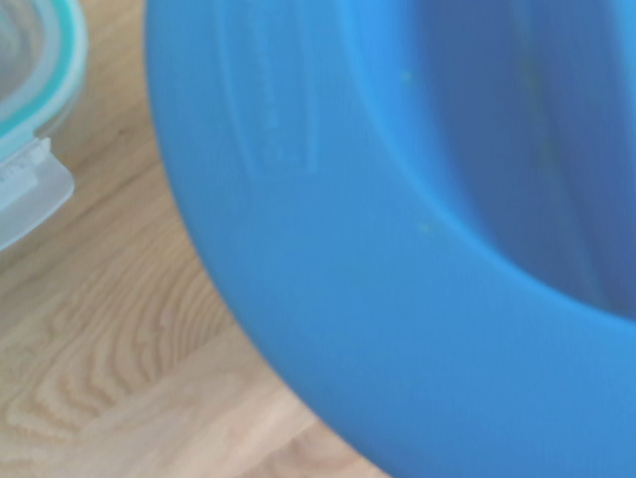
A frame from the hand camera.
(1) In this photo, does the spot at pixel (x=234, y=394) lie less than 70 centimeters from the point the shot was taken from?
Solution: yes
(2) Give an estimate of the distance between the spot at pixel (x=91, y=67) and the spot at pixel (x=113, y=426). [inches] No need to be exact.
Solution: 6 inches
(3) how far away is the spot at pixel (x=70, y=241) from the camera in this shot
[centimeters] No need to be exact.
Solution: 34 centimeters
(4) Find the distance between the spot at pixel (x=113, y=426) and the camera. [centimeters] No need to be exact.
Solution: 33 centimeters
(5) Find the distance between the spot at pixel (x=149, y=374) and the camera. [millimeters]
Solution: 330 millimeters
